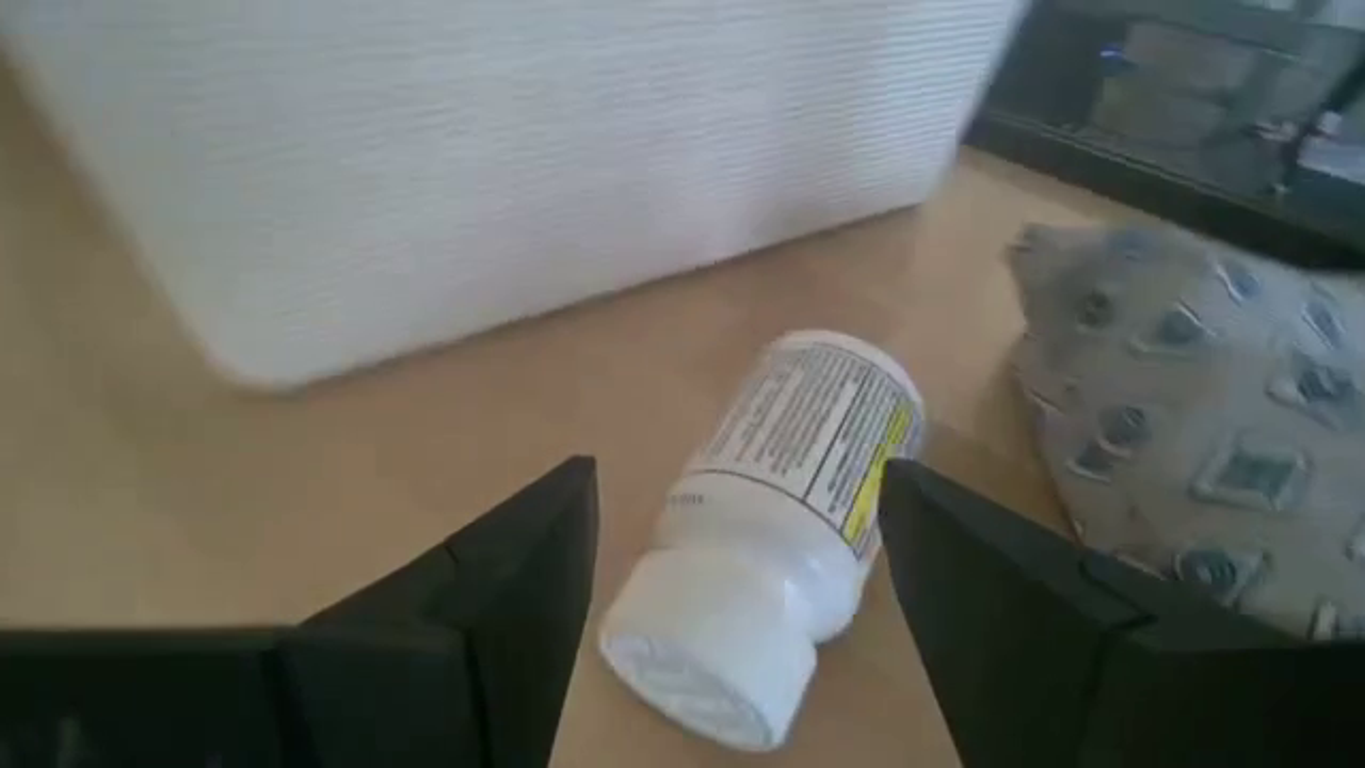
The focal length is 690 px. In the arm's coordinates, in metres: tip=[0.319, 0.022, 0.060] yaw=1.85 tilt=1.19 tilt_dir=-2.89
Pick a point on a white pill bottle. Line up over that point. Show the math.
White pill bottle: at (779, 513)
Where the gripper would land: (729, 600)
Error right in the image ≈ 0.010 m
Error up in the image ≈ 0.017 m
Image right, in the arm's axes = (cos(yaw), sin(yaw)) = (cos(1.85), sin(1.85)) = (-0.276, 0.961)
Image up, in the arm's axes = (-sin(yaw), cos(yaw)) = (-0.961, -0.276)
Move = error right × image right + error up × image up = 0.010 × (-0.276, 0.961) + 0.017 × (-0.961, -0.276) = (-0.019, 0.005) m
New position = tip + move = (0.319, 0.022) + (-0.019, 0.005) = (0.300, 0.027) m
Length of the move = √((-0.019)² + 0.005²) = 0.01965 m
Lined up already (within 0.02 m)? 0.01965 < 0.02, so yes
